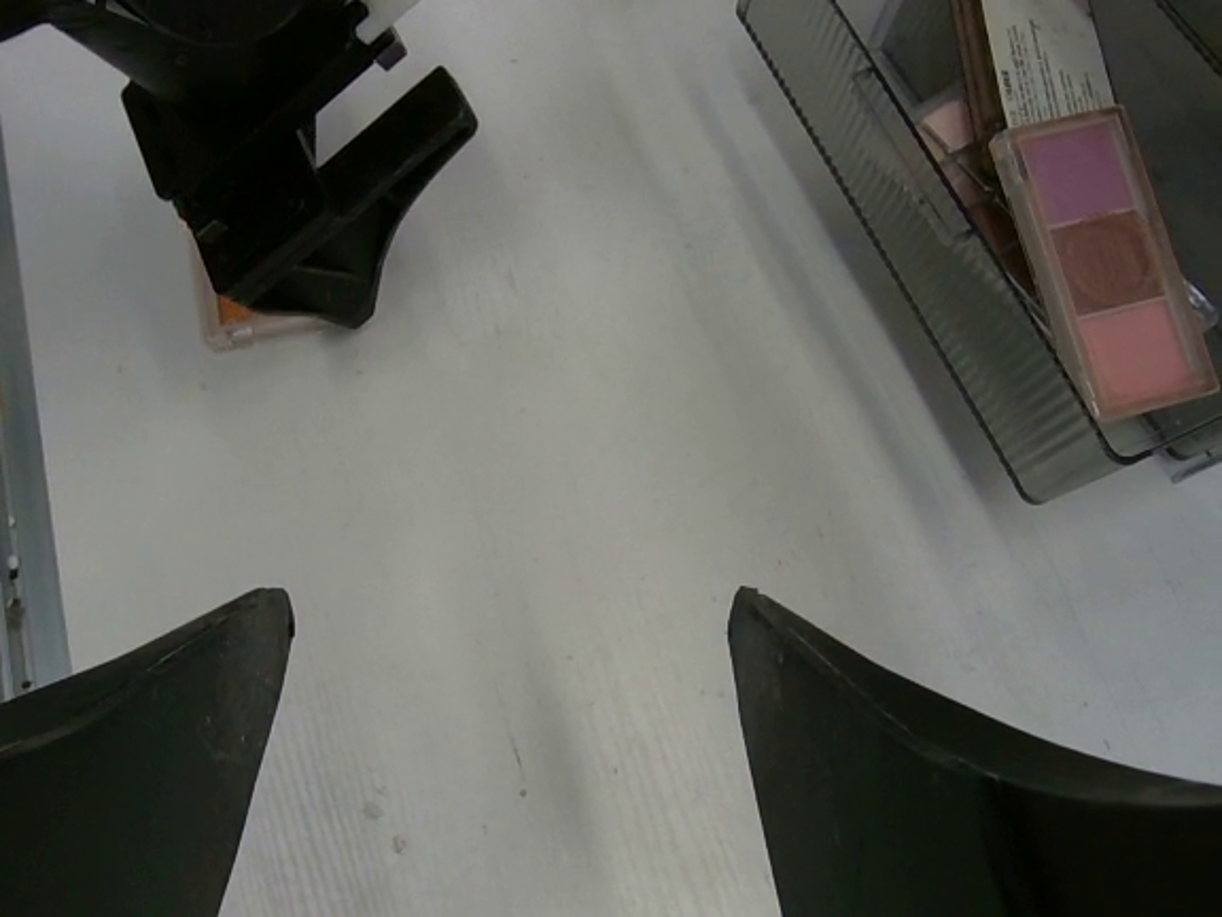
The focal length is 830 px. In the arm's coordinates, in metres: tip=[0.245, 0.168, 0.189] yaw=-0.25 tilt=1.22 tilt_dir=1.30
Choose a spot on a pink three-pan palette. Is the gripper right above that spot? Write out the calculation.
Pink three-pan palette: at (1106, 277)
Spot straight below the gripper: (508, 716)
Error right in the image ≈ 0.198 m
Error up in the image ≈ 0.136 m
Image right, in the arm's axes = (cos(yaw), sin(yaw)) = (cos(-0.25), sin(-0.25)) = (0.969, -0.247)
Image up, in the arm's axes = (-sin(yaw), cos(yaw)) = (0.247, 0.969)
Move = error right · image right + error up · image up = 0.198 · (0.969, -0.247) + 0.136 · (0.247, 0.969) = (0.225, 0.083) m
New position = tip + move = (0.245, 0.168) + (0.225, 0.083) = (0.470, 0.251) m
Distance to move = √(0.225² + 0.083²) = 0.240 m
Lined up (within 0.02 m)? 0.240 ≥ 0.02, so no
